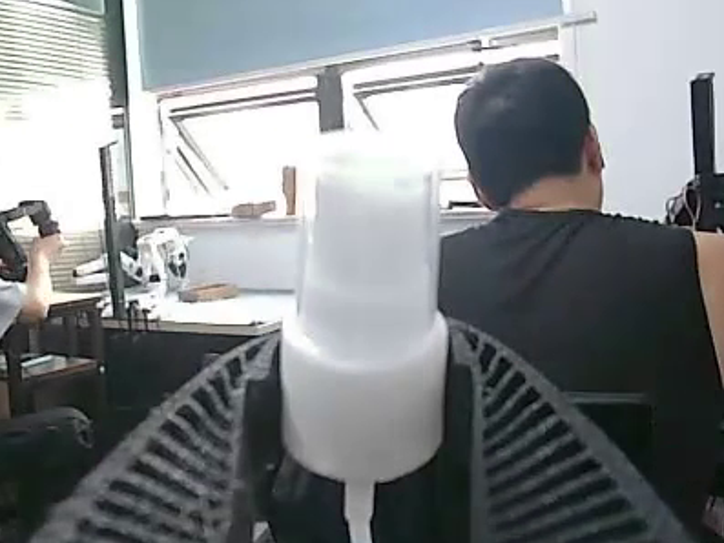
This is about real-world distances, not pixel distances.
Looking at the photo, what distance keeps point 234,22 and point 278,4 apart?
0.209 metres

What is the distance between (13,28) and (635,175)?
2.184m

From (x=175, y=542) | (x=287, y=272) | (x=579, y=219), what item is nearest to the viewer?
(x=175, y=542)

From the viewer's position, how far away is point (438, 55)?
2.393 m

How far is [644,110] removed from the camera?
2.030 m

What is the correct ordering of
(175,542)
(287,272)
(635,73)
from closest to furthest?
1. (175,542)
2. (635,73)
3. (287,272)

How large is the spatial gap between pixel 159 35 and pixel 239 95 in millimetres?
444

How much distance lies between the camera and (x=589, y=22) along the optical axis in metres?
2.076

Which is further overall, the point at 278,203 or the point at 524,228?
the point at 278,203

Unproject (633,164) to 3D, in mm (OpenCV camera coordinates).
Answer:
(697, -273, 2069)

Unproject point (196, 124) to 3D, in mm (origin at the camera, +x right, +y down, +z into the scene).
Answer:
(-604, -536, 3017)

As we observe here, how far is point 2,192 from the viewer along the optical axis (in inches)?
115.25

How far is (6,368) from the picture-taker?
6.944 feet

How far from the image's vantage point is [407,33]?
2.403m

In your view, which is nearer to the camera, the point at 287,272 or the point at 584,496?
the point at 584,496

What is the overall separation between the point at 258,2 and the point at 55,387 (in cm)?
137.6

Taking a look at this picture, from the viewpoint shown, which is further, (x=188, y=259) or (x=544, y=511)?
(x=188, y=259)

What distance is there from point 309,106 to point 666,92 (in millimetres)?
1174

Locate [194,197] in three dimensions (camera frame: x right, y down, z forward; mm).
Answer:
(-612, -272, 3050)

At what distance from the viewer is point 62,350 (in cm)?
233.3

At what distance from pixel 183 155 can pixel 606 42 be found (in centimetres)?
162.2

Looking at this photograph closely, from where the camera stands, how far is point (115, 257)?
8.039ft

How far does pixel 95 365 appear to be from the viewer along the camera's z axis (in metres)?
2.273
